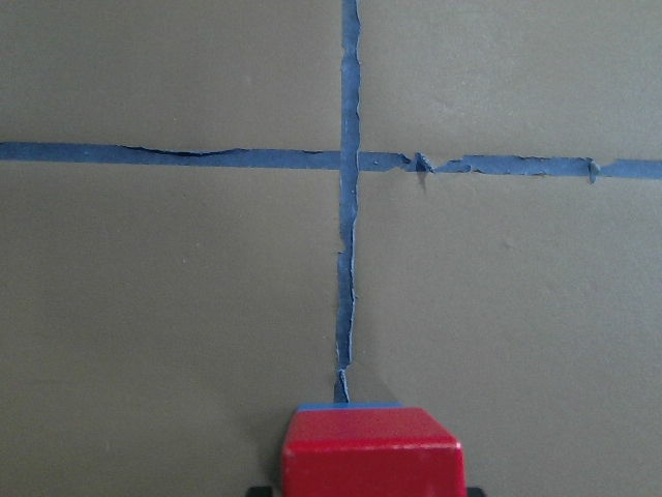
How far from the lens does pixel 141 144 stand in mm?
248

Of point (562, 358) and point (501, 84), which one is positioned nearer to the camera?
point (562, 358)

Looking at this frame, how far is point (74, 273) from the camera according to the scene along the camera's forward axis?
23.7cm

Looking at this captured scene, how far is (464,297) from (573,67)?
0.14 m

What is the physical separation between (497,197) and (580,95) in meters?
0.07

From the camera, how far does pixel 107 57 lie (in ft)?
0.83

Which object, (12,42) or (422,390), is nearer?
(422,390)

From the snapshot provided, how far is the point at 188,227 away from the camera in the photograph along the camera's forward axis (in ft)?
0.79

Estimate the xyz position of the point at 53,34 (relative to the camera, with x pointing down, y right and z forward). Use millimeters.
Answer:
(-116, -149, 256)

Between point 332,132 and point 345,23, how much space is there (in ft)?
0.20

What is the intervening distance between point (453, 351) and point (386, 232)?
6.7 cm

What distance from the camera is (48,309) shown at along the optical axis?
235mm

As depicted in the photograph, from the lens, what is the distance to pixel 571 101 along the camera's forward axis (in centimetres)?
25.4

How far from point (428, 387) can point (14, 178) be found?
0.761 ft

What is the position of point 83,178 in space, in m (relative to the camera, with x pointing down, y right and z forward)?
(-0.037, -0.126, 0.244)

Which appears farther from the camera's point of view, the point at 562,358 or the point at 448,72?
the point at 448,72

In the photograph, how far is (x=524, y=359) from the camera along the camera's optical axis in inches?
9.23

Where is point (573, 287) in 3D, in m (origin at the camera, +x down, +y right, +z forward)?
(0.018, 0.121, 0.240)

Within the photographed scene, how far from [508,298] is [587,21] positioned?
0.522 ft

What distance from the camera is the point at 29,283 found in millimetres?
237

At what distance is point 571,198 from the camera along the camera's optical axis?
0.808ft
